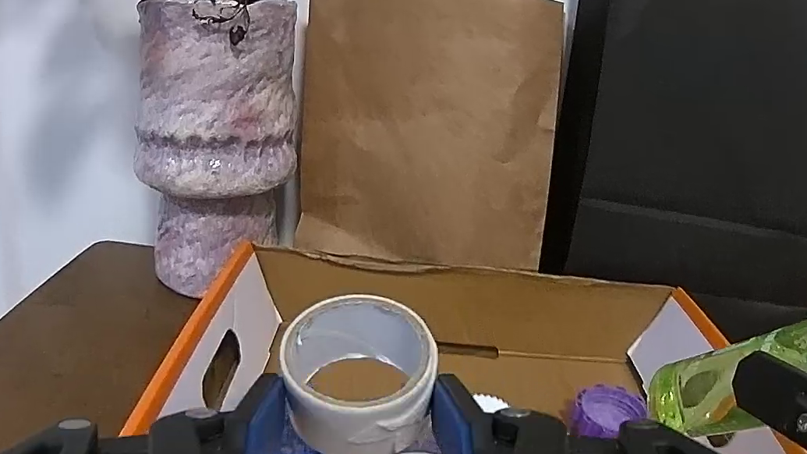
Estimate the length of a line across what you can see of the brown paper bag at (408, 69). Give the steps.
True span ≈ 20.4 cm
Opposite edges: (305, 60), (558, 84)
Apparent span = √((558 - 305)² + (84 - 60)²) = 254 px
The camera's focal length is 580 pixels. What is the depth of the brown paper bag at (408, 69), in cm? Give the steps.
Distance from the camera = focal length · true span / apparent span = 580 · 20.4 / 254 = 46.6 cm
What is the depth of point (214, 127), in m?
0.40
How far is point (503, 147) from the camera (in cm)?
43.6
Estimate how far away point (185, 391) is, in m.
0.27
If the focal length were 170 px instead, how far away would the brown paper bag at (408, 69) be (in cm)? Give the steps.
Distance from the camera = focal length · true span / apparent span = 170 · 20.4 / 254 = 13.7 cm
